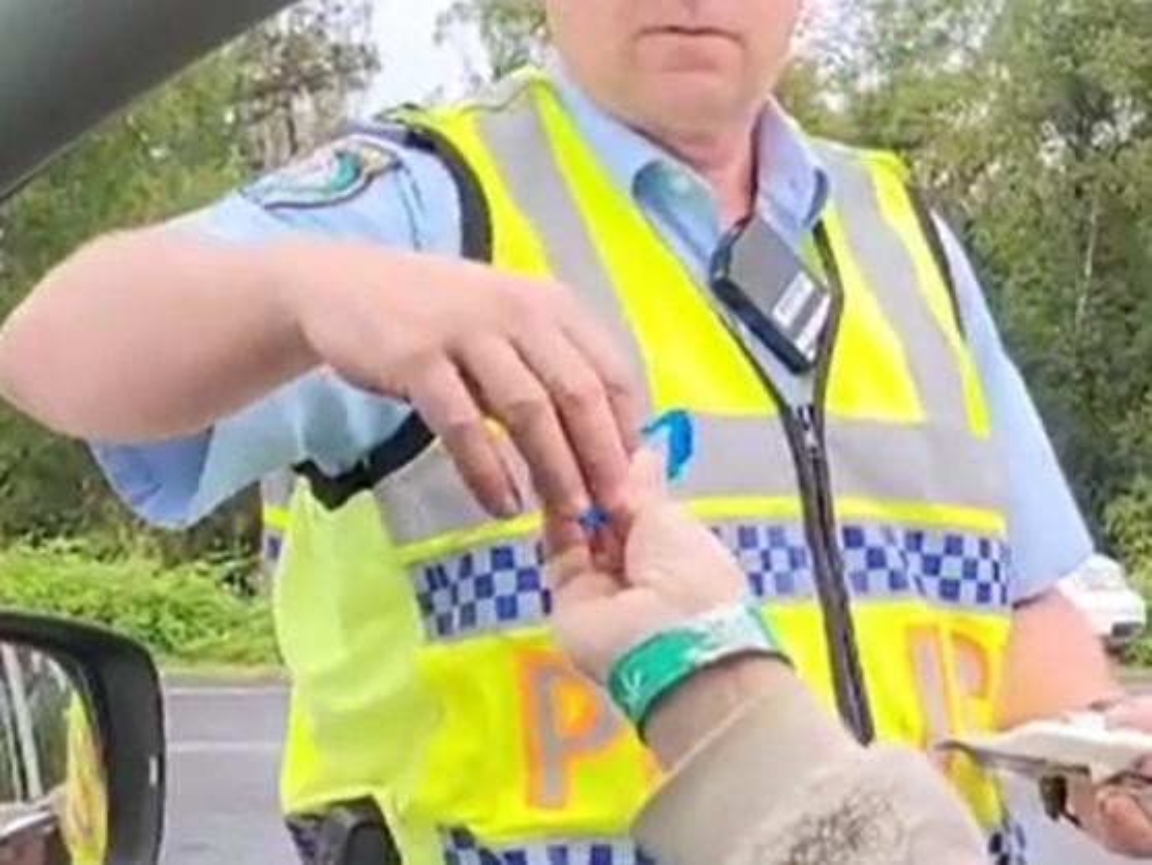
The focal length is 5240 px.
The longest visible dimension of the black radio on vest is eight centimetres.
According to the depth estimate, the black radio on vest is two hundred eighty-three centimetres from the camera.
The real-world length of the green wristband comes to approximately seven centimetres.
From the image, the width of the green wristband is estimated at two centimetres.
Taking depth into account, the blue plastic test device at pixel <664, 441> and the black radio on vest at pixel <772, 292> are thirty-six centimetres apart.
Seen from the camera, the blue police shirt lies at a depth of two hundred eighty-four centimetres.
